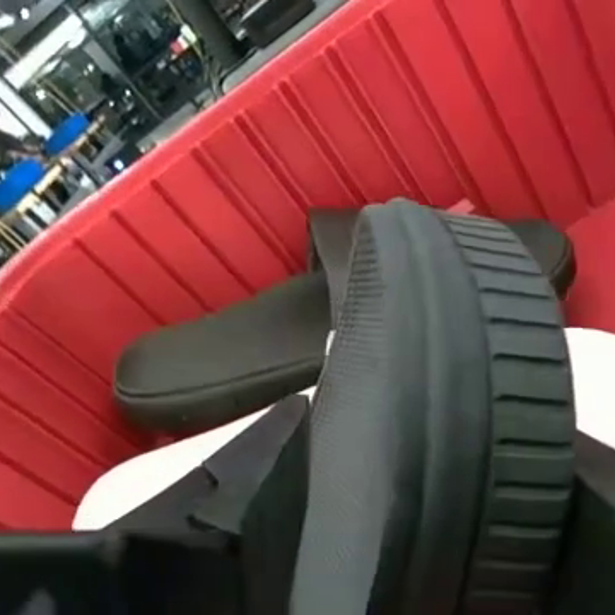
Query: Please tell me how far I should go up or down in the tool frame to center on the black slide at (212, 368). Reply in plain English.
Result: In gripper coordinates, the vertical correction needed to align with the black slide at (212, 368) is 7.0 cm down.
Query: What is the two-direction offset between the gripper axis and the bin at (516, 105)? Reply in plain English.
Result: The offset is 9.3 cm right and 6.0 cm up.
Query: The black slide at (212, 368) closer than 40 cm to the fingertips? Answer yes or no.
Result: yes
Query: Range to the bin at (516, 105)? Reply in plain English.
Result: That's 32.7 cm.
